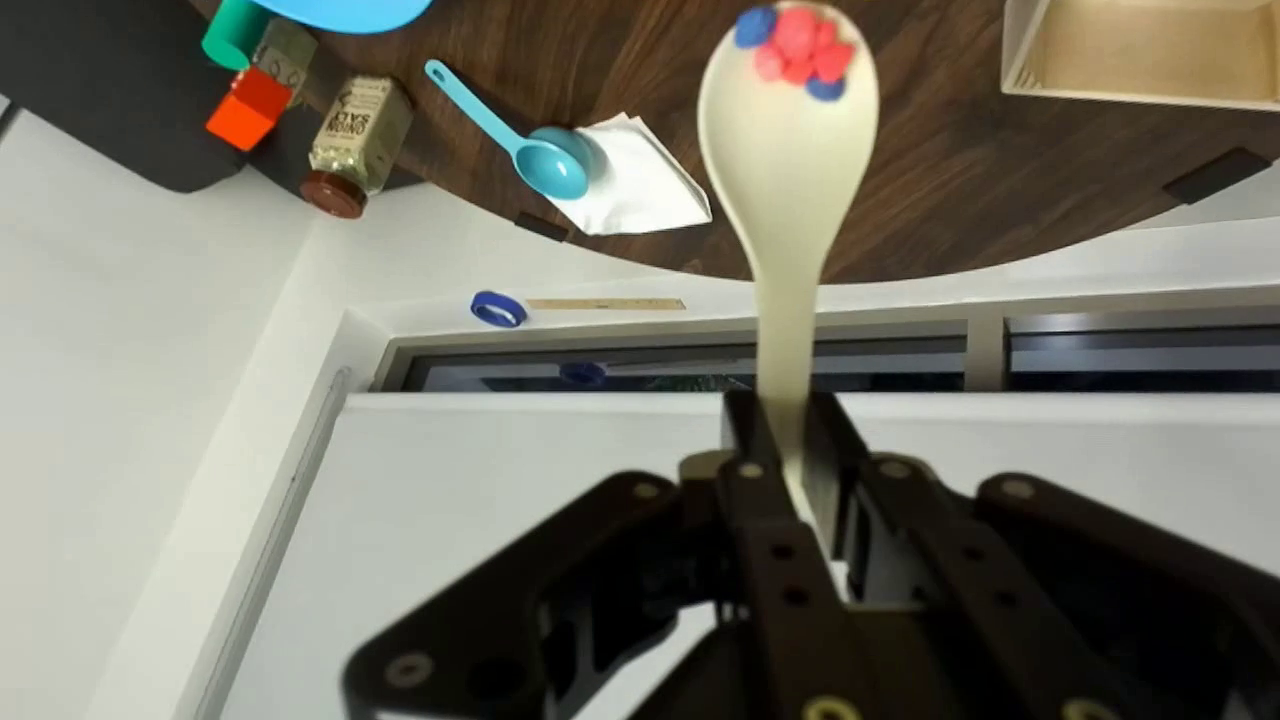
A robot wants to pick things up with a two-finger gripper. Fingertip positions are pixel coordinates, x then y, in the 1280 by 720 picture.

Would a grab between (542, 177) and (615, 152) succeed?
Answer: Yes

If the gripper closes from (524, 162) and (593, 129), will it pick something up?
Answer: Yes

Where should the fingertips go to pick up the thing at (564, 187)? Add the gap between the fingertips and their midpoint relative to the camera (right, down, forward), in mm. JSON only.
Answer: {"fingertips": [[532, 108], [603, 167]], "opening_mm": 75, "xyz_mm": [-58, -171, 562]}

